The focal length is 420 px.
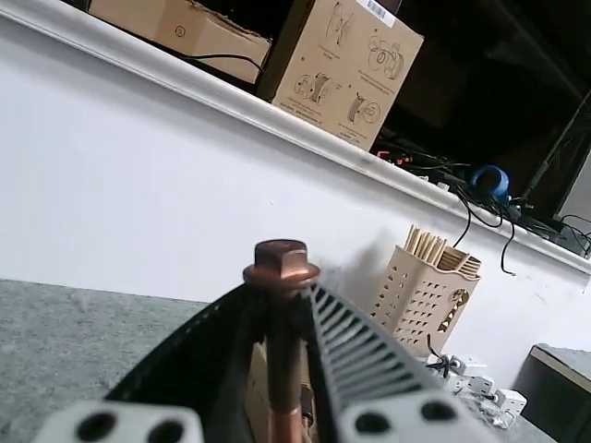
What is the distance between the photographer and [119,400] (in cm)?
7.9

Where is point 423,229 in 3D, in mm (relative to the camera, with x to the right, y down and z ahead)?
(220, 13, 712)

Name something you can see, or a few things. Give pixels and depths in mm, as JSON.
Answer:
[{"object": "bolt", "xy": [281, 268], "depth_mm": 122}]

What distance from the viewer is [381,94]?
570 mm

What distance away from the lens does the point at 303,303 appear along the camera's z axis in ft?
0.391

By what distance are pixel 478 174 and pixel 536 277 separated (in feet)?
0.881

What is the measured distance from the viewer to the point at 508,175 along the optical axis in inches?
37.29

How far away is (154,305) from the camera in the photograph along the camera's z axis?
0.486m

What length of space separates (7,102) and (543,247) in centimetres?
89.4

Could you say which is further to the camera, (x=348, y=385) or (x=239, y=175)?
(x=239, y=175)

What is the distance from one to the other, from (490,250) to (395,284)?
0.942 ft

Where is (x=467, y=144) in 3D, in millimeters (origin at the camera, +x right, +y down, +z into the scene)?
(363, -162, 878)

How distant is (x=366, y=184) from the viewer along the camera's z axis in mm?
608

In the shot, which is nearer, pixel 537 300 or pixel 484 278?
pixel 484 278

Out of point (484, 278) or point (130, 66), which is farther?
point (484, 278)

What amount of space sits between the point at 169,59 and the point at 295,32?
0.174m

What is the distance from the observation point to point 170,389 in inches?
3.30

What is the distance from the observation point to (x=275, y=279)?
121mm
